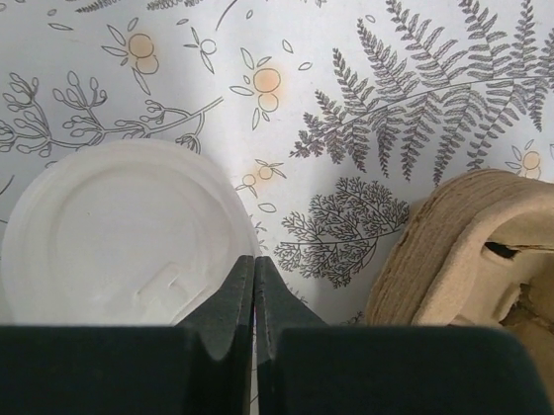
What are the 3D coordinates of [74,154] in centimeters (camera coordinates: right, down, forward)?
(-9.0, -2.4, 18.6)

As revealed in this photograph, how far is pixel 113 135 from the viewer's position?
18.9 centimetres

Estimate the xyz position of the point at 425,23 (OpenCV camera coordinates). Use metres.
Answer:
(0.072, -0.090, 0.208)

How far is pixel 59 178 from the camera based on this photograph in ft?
0.588

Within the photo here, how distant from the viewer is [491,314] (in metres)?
0.211

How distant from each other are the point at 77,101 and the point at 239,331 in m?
0.147

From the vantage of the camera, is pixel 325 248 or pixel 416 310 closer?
pixel 416 310

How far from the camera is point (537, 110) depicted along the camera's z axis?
23.3 centimetres

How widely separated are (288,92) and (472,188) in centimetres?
9.2

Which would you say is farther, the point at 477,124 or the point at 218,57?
the point at 477,124

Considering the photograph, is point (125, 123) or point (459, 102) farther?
point (459, 102)

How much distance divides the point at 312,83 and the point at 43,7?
0.395 feet

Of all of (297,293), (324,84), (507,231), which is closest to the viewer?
(507,231)

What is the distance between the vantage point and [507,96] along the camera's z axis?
0.746ft

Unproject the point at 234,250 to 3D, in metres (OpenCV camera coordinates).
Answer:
(-0.019, 0.019, 0.192)

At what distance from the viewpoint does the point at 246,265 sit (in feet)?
0.435

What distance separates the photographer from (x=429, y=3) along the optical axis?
20.7cm

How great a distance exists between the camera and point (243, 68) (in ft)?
0.639

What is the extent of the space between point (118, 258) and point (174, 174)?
43mm

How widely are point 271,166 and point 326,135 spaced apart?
31mm

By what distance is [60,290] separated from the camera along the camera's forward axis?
179mm

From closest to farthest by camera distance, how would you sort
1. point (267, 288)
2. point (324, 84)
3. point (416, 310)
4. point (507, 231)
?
point (267, 288), point (416, 310), point (507, 231), point (324, 84)

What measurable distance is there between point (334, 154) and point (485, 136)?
0.085 meters
